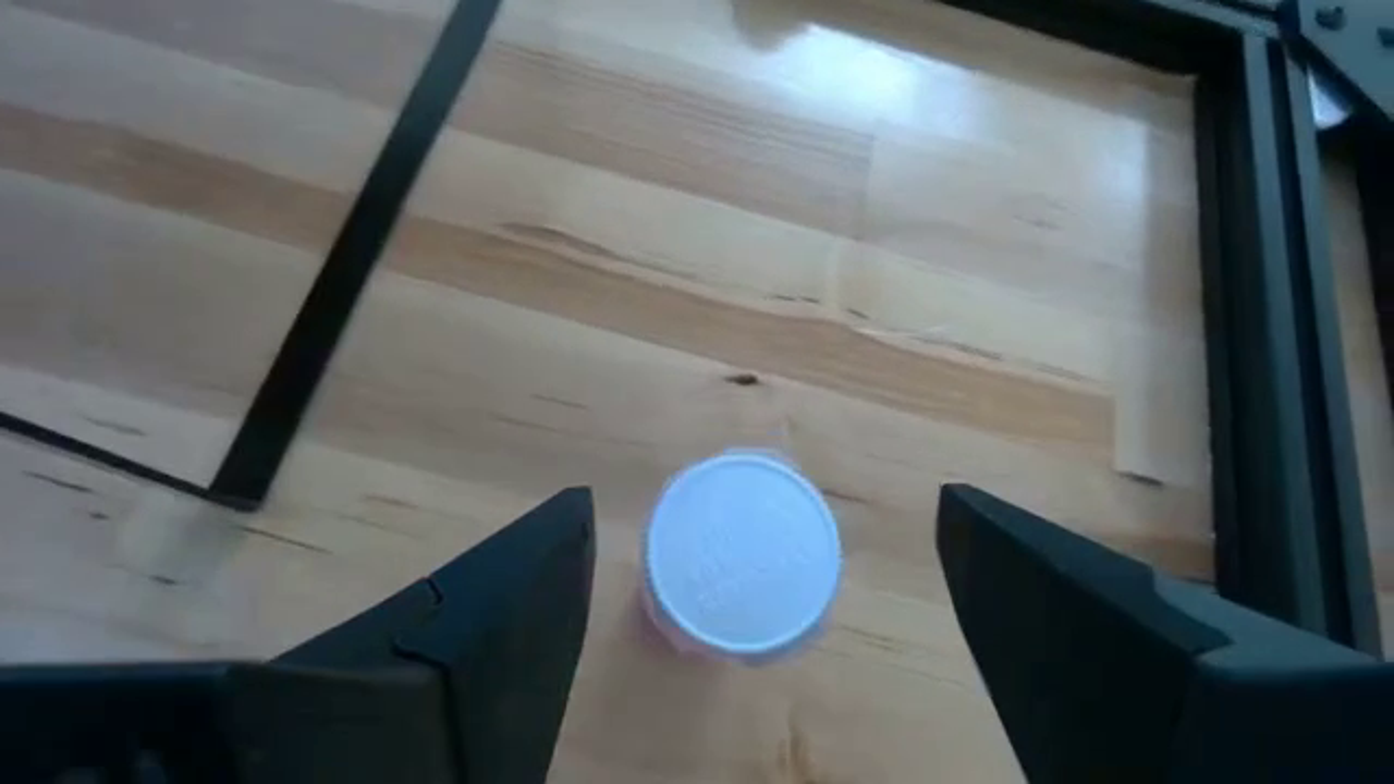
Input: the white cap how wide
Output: 3 cm.
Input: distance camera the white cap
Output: 9 cm.
